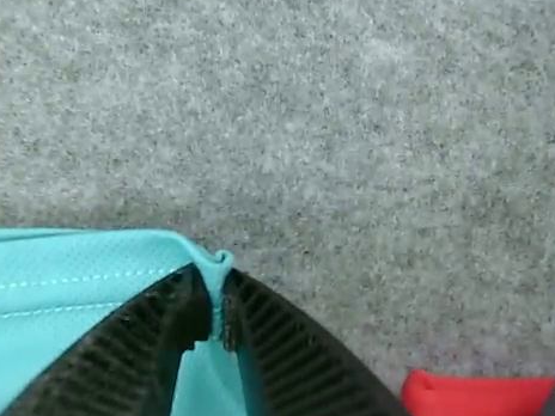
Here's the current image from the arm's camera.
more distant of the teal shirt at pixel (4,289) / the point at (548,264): The point at (548,264)
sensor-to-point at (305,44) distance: 16.4 cm
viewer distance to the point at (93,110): 15.6 cm
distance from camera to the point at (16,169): 15.2 cm
